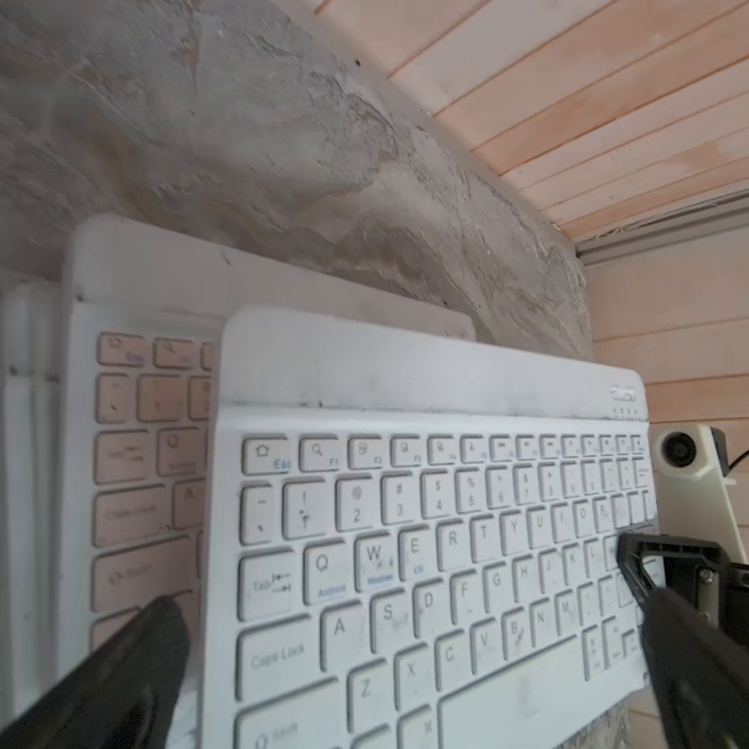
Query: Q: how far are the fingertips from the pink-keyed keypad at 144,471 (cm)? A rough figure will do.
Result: Estimated at 10 cm.
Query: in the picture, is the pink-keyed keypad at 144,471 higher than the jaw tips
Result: Yes.
